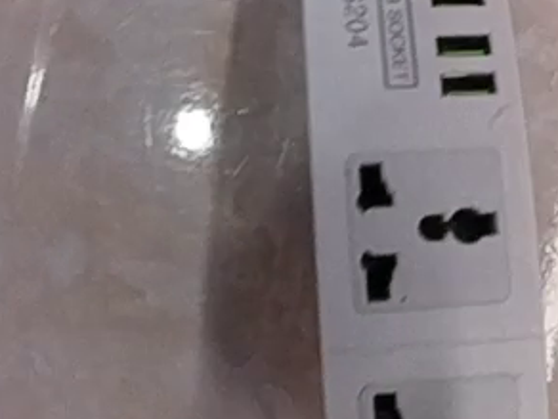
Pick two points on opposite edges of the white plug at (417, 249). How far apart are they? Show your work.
True size ~ 4.8 cm
Endpoints: (317, 256), (535, 242)
Apparent size = sqrt((535 - 317)**2 + (256 - 242)**2) = 218 px
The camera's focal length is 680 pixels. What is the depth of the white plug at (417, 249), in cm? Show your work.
Depth = focal length * true size / apparent size = 680 * 4.8 / 218 = 15.0 cm
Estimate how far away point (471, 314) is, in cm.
14.3
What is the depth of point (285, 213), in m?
0.196
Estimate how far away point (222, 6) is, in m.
0.187
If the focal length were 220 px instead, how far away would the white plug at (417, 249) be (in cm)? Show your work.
Depth = focal length * true size / apparent size = 220 * 4.8 / 218 = 4.8 cm
